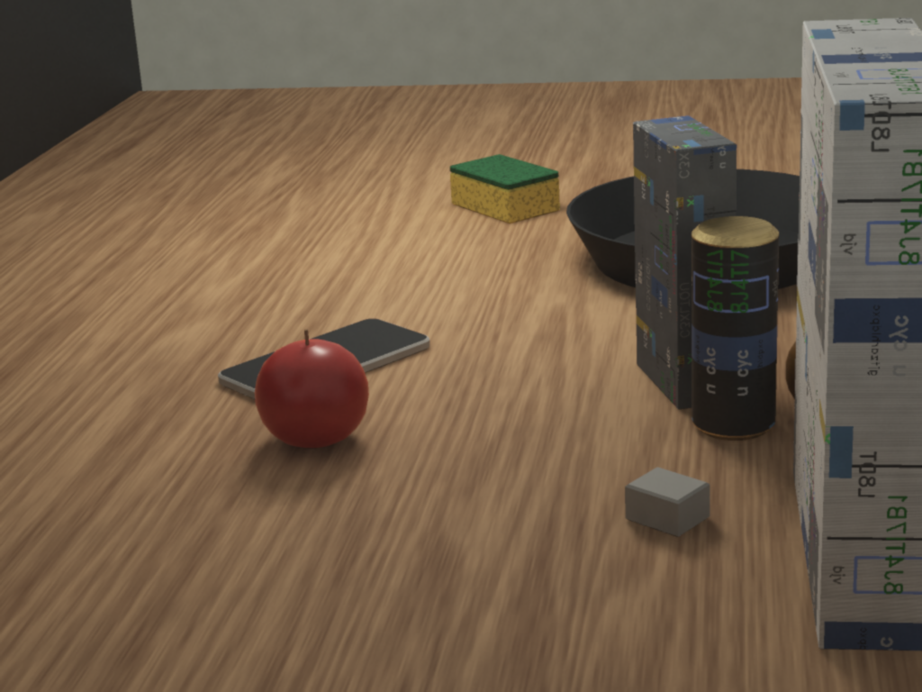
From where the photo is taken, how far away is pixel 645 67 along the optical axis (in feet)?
11.742

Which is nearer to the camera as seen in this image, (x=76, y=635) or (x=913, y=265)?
(x=913, y=265)

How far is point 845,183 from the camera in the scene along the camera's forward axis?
713 millimetres

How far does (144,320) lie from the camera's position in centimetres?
130.2

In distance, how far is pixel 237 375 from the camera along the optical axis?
115.8cm

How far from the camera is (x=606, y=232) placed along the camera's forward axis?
1416 mm

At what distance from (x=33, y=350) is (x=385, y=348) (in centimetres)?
27.9

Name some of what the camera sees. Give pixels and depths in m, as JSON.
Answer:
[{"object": "sponge", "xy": [505, 188], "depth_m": 1.482}, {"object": "can", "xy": [734, 326], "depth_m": 0.998}]

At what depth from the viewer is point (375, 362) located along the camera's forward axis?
1.174 m

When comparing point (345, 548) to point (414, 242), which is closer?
point (345, 548)

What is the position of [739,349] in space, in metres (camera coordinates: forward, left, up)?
(1.003, -0.171, -0.002)

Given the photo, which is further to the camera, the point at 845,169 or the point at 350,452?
the point at 350,452

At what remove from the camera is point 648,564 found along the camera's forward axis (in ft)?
2.912

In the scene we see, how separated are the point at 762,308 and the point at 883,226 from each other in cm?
28.1

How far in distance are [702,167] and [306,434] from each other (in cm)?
30.0

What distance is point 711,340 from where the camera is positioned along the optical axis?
100.8 cm

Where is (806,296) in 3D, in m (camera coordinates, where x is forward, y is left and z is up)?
(0.870, -0.184, 0.026)

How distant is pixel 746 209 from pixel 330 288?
1.252 ft
